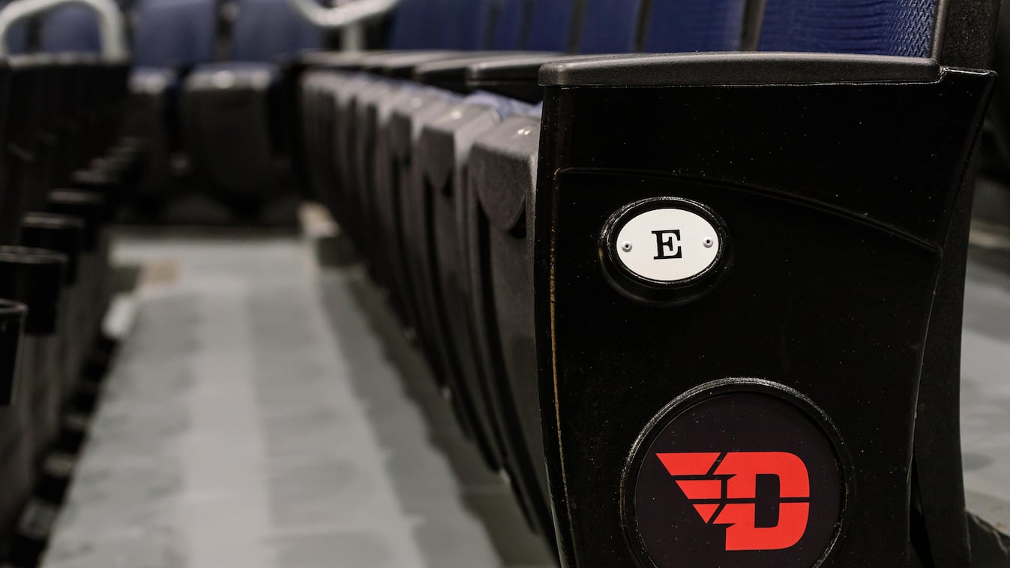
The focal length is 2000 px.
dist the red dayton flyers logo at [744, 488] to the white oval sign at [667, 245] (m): 0.18
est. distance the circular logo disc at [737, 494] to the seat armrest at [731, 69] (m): 0.29
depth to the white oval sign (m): 1.32
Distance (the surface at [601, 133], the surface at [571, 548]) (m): 0.28
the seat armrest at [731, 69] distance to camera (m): 1.31
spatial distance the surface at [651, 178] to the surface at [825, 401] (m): 0.20
